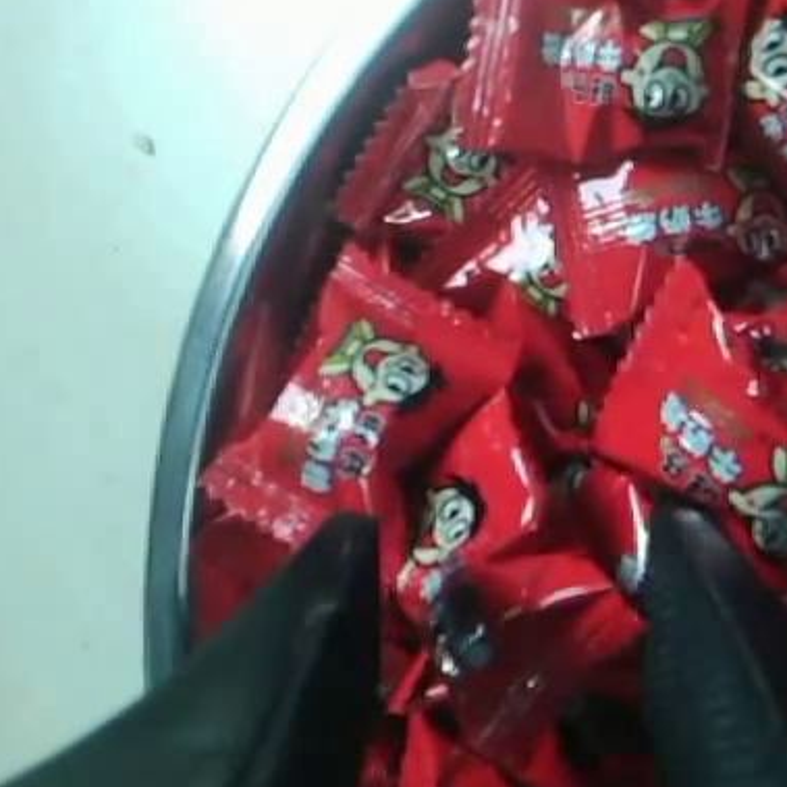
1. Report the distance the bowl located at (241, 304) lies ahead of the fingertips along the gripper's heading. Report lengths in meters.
About 0.044 meters.
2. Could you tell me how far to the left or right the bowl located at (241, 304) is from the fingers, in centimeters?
Approximately 4.0 centimeters to the left.
